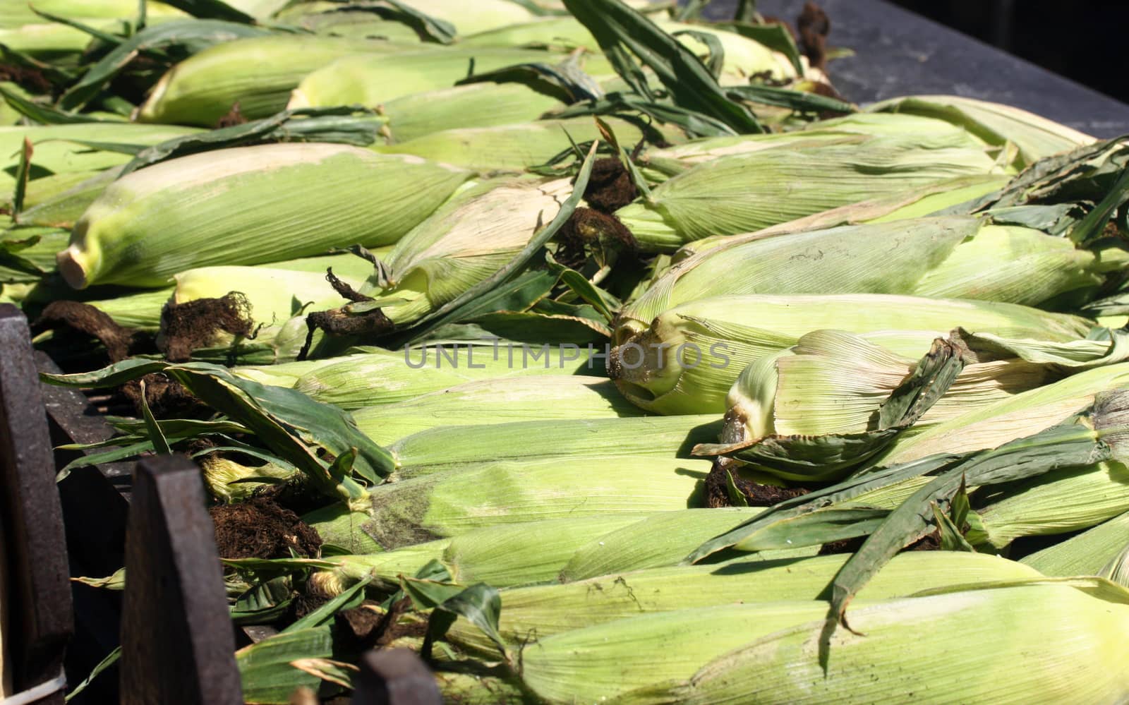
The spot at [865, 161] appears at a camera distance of 83 cm.
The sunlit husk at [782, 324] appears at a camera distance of 68 cm.
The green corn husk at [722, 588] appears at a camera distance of 55 cm.
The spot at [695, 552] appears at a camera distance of 57 cm.
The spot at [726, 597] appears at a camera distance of 55 cm.
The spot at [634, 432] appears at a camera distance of 67 cm.
